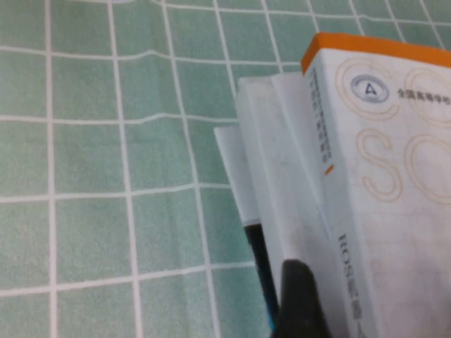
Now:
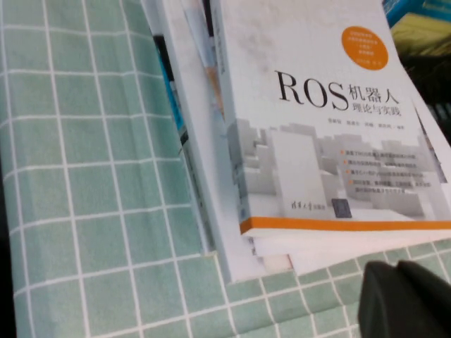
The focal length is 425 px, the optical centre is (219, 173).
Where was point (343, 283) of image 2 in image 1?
out of view
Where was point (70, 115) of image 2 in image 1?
out of view
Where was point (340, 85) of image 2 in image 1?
out of view
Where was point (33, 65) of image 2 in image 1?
[20, 278]
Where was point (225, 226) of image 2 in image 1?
out of view
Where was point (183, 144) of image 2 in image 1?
out of view
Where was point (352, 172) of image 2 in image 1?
out of view
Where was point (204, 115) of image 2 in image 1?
out of view
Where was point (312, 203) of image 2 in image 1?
out of view
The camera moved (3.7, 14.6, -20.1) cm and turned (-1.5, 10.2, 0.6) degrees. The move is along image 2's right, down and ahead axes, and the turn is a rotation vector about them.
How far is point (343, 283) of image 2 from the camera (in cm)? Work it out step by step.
Same point in image 1: out of view, so can't triangulate
Depth by eye ~ 43.0 cm
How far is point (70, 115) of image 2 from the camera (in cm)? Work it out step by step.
Same point in image 1: out of view, so can't triangulate
Depth by eye ~ 38.6 cm
